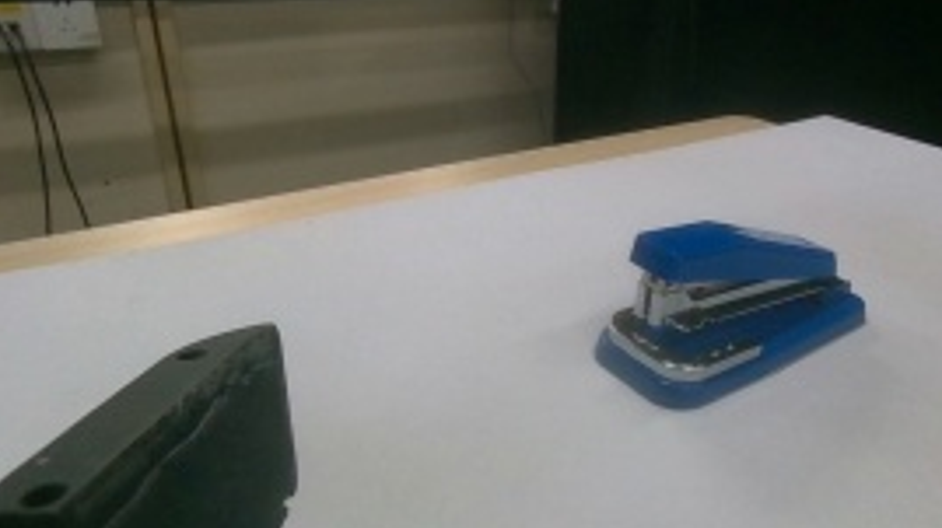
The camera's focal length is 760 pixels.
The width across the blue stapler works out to 7.2 cm.
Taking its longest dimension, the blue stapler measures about 10.9 cm.
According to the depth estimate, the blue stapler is 32.5 cm from the camera.
